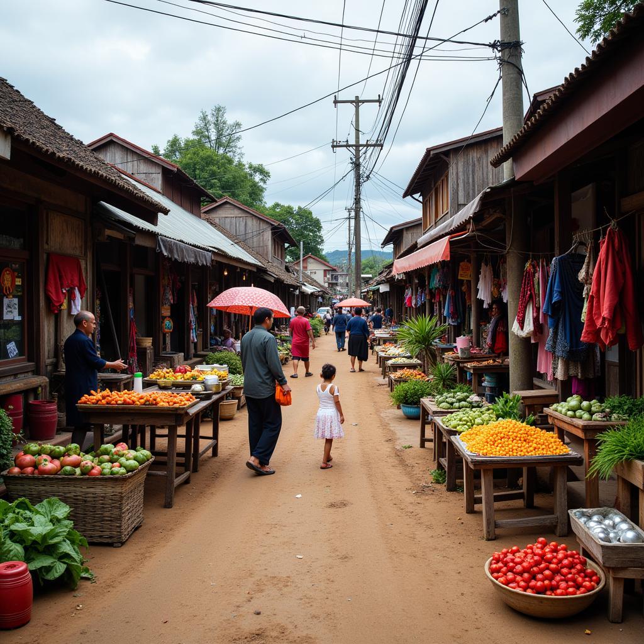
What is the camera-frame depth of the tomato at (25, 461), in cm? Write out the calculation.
Opposite edges: (14, 461), (36, 461)
True size across the view ≈ 20.4 cm
Apparent size = 36 - 14 = 22 px
Focal length ≈ 580 px
Distance = focal length · true size / apparent size = 580 · 20.4 / 22 = 537.8 cm
